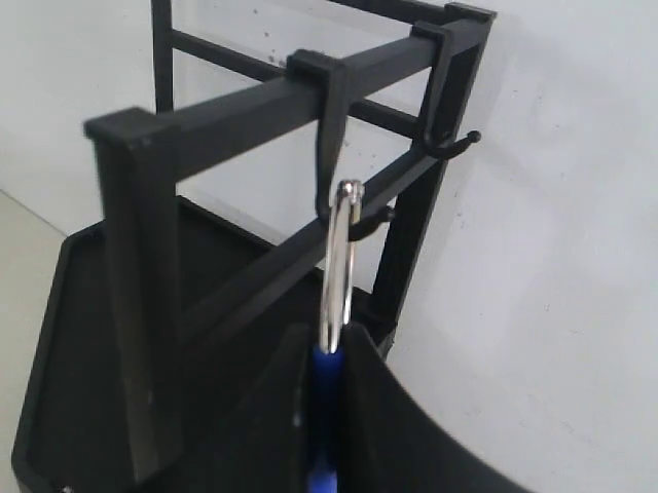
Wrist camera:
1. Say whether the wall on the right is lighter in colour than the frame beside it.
Yes, it's lighter.
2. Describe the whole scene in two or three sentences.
A black frame with rails stands against a pale wall, with two black hooks hanging from one of its rails and a dark, rimmed surface below. In front of it, near the middle, is a slender object with a shiny silver upper part and a blue lower part. Blurry dark shapes fill the bottom of the view around the blue part.
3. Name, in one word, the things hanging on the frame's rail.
Hooks
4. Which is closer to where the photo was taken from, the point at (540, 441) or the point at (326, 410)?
The point at (326, 410)
